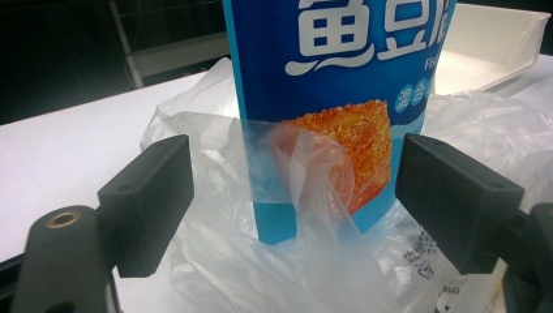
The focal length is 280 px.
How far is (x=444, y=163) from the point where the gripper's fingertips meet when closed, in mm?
51

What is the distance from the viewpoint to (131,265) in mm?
72

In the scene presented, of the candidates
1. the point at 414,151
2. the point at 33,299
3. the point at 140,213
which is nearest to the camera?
the point at 33,299

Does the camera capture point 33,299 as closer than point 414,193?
Yes

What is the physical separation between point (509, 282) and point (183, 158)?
0.320 feet

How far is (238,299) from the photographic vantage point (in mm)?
169

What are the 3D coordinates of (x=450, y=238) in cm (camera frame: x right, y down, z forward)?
(5.2, 2.4, 8.4)

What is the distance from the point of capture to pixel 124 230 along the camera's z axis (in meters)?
0.07

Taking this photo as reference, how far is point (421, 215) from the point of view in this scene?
0.10 m

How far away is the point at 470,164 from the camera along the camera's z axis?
8.1 centimetres

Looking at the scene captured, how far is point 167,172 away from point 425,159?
8.1 centimetres

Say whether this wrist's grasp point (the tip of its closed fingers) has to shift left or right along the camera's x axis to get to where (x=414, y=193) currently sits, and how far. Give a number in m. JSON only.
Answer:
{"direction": "right", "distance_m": 0.044}

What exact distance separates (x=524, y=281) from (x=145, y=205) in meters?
0.09

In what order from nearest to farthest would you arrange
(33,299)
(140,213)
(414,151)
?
(33,299) < (140,213) < (414,151)

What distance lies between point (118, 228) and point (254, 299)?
4.90 inches

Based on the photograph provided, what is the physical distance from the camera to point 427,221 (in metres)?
0.09

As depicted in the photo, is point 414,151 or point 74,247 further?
point 414,151

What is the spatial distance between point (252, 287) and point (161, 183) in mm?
120

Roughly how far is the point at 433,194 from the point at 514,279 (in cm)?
3.0

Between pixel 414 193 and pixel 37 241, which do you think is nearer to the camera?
pixel 37 241

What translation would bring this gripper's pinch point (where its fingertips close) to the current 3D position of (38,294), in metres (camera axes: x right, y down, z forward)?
(-0.043, 0.027, -0.063)

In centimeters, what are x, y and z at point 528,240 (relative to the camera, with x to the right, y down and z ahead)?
(5.8, 1.9, 6.4)

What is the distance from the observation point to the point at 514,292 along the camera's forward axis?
6.5 cm

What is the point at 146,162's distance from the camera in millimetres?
83

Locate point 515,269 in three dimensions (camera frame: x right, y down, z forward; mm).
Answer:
(57, 27, 67)

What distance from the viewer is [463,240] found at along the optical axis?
0.08 m
